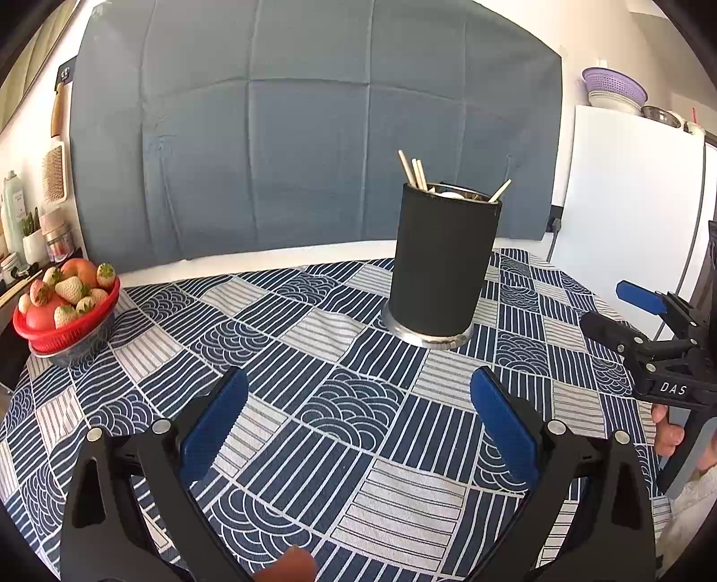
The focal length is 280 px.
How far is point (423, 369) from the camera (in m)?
0.262
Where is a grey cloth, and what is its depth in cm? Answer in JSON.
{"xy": [230, 126], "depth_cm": 35.1}
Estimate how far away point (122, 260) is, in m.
0.387
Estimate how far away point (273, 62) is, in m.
0.316
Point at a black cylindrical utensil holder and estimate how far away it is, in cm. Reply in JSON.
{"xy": [447, 237], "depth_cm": 23.8}
